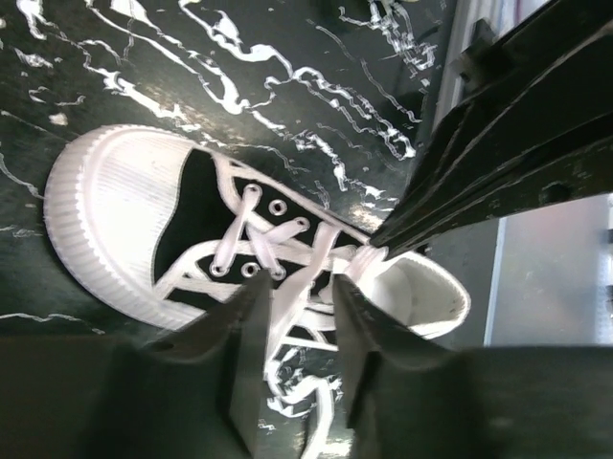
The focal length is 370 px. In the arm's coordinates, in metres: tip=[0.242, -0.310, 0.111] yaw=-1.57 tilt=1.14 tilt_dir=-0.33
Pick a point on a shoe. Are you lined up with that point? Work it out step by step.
Shoe: pixel (160, 222)
Going straight down, the gripper lands at: (209, 284)
Error right in the image ≈ -0.043 m
Error up in the image ≈ 0.027 m
Image right, in the arm's axes = (cos(yaw), sin(yaw)) = (cos(-1.57), sin(-1.57)) = (0.001, -1.000)
Image up, in the arm's axes = (-sin(yaw), cos(yaw)) = (1.000, 0.001)
Move = error right × image right + error up × image up = -0.043 × (0.001, -1.000) + 0.027 × (1.000, 0.001) = (0.027, 0.043) m
New position = tip + move = (0.242, -0.310) + (0.027, 0.043) = (0.269, -0.267) m
Distance to move = √(0.027² + 0.043²) = 0.051 m
Lined up (within 0.02 m)? 0.051 ≥ 0.02, so no
